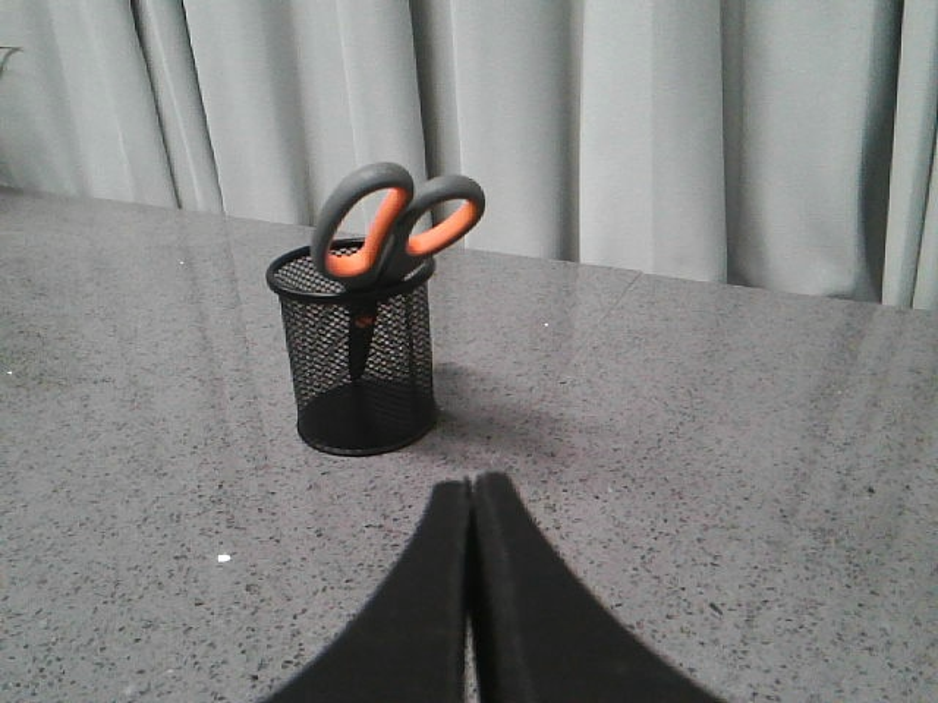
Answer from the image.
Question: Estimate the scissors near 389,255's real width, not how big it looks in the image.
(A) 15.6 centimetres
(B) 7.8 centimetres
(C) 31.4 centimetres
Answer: B

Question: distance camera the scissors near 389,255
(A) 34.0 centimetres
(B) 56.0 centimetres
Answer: A

